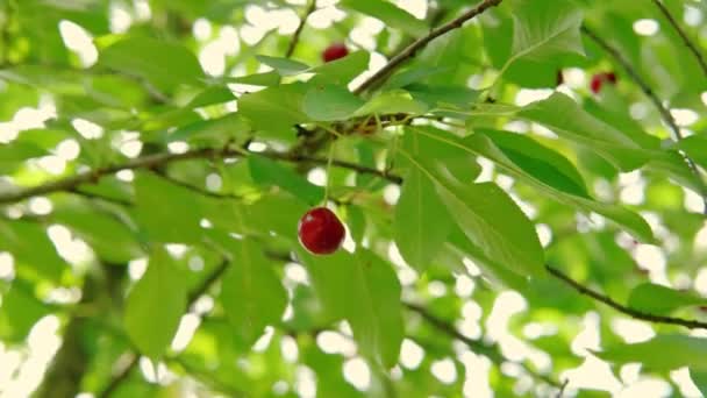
How far is the red cherry at <321, 231> from where the picture was taken, in metres? Use a full sentence.
The distance from the camera to the red cherry at <321, 231> is 0.617 m.
Find the distance between the green leaf at <540, 179> and the camera. I need it in metres. Use a full sentence.
The depth of the green leaf at <540, 179> is 0.578 m.
distance from camera to the cherry stem at <329, 171>, in metres? Use a full sentence.
The cherry stem at <329, 171> has a depth from the camera of 0.610 m.
What distance is point <6, 242> from the camera at, in metres? Use a full sentence.
Point <6, 242> appears at a camera distance of 0.841 m.
Depth of point <418, 201> from the viewer, in metres? Use a full sentence.
The camera is separated from point <418, 201> by 0.592 m.
From point <418, 139>, how far is the red cherry at <321, 231>, in metres? Use a full sentence.
The segment joining point <418, 139> and the red cherry at <321, 231> has a length of 0.057 m.
Please report the distance between the lens and point <418, 139>. I need it in metres. Use a full sentence.
Along the camera's viewing axis, point <418, 139> is 0.593 m out.
